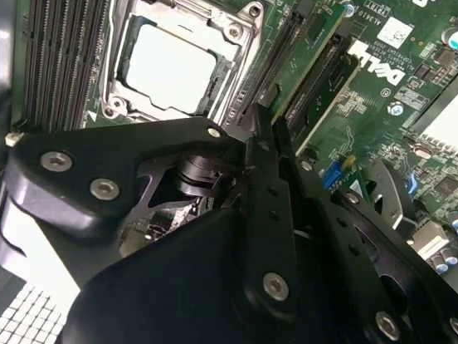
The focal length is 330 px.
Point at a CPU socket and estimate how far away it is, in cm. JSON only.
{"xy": [172, 61], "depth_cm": 17.6}
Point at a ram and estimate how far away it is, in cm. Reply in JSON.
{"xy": [314, 53], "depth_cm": 14.8}
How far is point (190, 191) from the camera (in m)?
0.110
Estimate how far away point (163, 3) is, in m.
0.163
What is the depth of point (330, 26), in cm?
14.0
